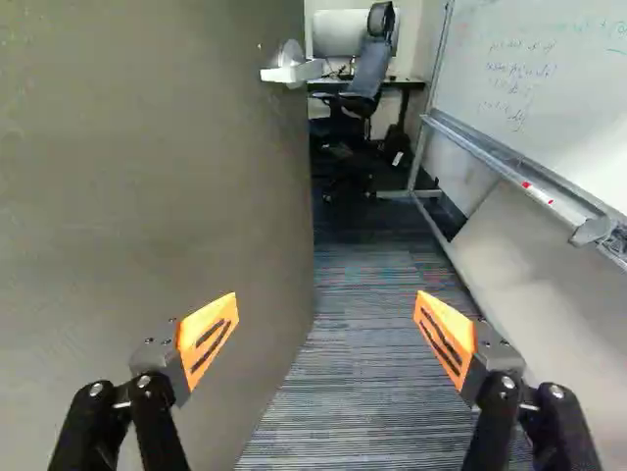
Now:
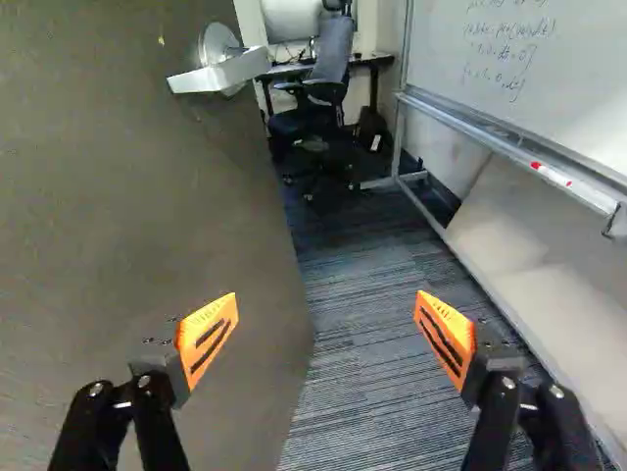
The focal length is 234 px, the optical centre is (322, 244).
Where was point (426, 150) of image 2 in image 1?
[443, 171]
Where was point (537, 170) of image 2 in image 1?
[526, 189]
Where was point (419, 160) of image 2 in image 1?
[435, 179]
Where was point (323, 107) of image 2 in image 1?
[353, 119]
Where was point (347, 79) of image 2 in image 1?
[378, 97]
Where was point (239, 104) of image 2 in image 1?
[295, 97]
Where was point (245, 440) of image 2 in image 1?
[250, 364]
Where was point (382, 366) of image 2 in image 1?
[372, 349]
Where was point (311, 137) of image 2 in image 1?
[338, 144]
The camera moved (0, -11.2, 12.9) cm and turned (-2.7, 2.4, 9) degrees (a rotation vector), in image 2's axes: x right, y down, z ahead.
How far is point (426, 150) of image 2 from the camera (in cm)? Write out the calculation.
In image 1: (443, 171)
Lens distortion: small
With the camera's turn undone = (443, 171) rotated by (2.7, -2.4, -9) degrees = (419, 143)
Shift in x = 419 - 426 = -7 px, too small to triangulate
Depth ~ 181.9 cm
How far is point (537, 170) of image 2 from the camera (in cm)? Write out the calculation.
In image 1: (526, 189)
Lens distortion: small
With the camera's turn undone = (526, 189) rotated by (2.7, -2.4, -9) degrees = (501, 149)
Shift in x = 501 - 537 = -36 px
Pixels from centre = 501 - 322 = 179 px
Depth = (focal length * move right - pixels from centre * move ahead) / shift = (234 * 0 - 179 * 12.9) / (-36) = (0 - 2309.1) / (-36) = -2309.1 / (-36) = 64.1 cm
